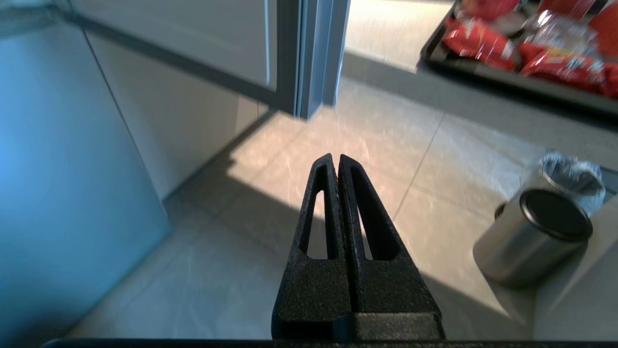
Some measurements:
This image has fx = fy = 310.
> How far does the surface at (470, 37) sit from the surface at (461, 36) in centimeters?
1.2 cm.
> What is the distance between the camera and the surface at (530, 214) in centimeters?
98.4 cm.
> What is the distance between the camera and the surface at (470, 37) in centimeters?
36.9 cm.
